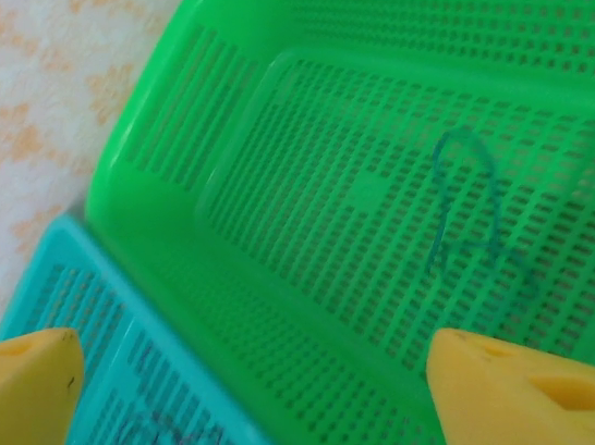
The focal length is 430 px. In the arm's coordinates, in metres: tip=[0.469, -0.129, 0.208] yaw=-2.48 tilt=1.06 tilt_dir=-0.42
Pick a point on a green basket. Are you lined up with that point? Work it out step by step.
Green basket: at (228, 258)
Going straight down, the gripper lands at: (482, 367)
Error right in the picture ~ -0.174 m
Error up in the picture ~ 0.087 m
Picture right, in the arm's axes = (cos(yaw), sin(yaw)) = (cos(-2.48), sin(-2.48)) = (-0.789, -0.614)
Picture up, in the arm's axes = (-sin(yaw), cos(yaw)) = (0.614, -0.789)
Move = error right * picture right + error up * picture up = -0.174 * (-0.789, -0.614) + 0.087 * (0.614, -0.789) = (0.191, 0.038) m
Goal = tip + move = (0.469, -0.129) + (0.191, 0.038) = (0.660, -0.091) m
Distance to move = sqrt(0.191**2 + 0.038**2) = 0.195 m
Lined up (within 0.02 m)? 0.195 >= 0.02, so no
